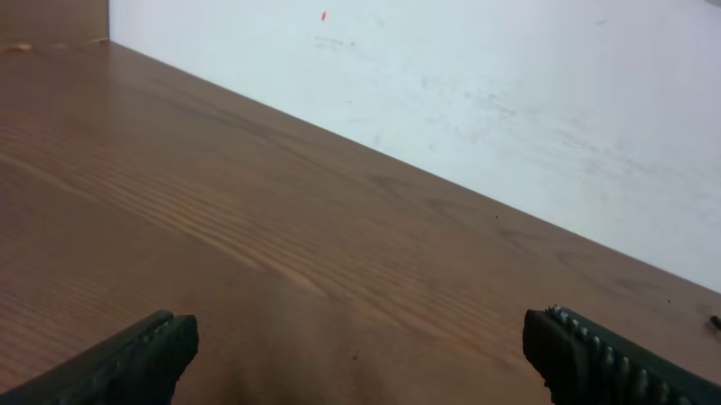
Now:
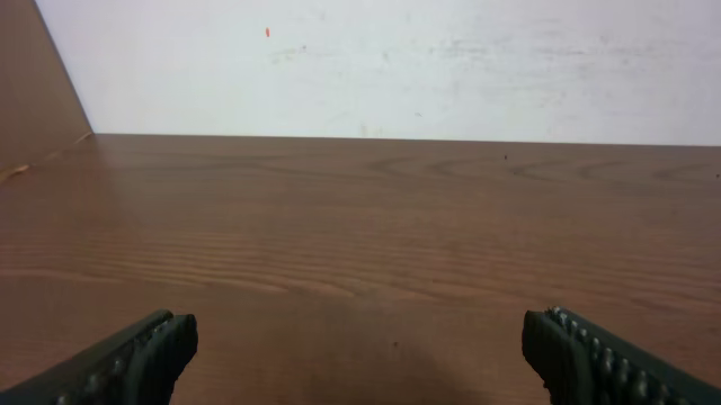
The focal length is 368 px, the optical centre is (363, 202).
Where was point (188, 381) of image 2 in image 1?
hidden
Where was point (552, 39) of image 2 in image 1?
[575, 128]
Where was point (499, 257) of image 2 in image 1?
[469, 307]
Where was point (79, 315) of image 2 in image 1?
[45, 220]
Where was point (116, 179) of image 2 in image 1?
[121, 96]
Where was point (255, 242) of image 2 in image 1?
[245, 211]
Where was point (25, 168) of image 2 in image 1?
[27, 47]
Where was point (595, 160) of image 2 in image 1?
[573, 248]
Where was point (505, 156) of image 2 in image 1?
[496, 216]
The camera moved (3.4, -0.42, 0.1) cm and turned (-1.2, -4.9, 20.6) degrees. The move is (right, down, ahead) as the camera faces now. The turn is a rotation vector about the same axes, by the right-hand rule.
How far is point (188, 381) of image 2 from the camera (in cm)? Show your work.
Same point in image 1: hidden, so can't triangulate
Depth by eye ≈ 25.5 cm
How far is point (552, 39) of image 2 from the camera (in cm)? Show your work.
Same point in image 1: (575, 128)
Lens distortion: small
Corrected for the turn = (575, 128) rotated by (1.2, 4.9, -20.6) degrees = (576, 36)
Parallax in x = 576 - 552 = 24 px
Pixels from centre = 576 - 363 = 213 px
Depth = (focal length * move right - pixels from centre * move ahead) / parallax = (368 * 3.4 - 213 * 0.1) / 24 = (1251.2 - 21.3) / 24 = 1229.9 / 24 = 51.2 cm
